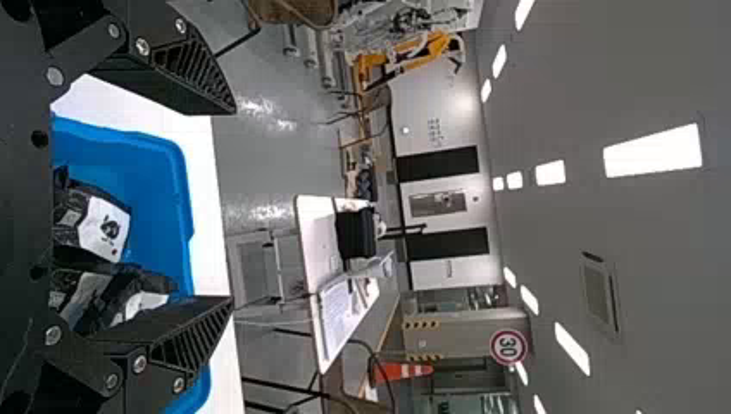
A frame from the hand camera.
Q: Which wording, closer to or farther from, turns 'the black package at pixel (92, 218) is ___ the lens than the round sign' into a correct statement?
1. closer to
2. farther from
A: 1. closer to
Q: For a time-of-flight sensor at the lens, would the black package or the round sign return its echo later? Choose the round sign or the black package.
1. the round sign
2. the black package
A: 1. the round sign
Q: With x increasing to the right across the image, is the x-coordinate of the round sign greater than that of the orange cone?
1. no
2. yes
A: 2. yes
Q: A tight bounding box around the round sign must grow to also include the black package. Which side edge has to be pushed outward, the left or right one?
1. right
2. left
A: 2. left
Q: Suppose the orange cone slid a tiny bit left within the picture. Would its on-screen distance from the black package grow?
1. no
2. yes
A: 1. no
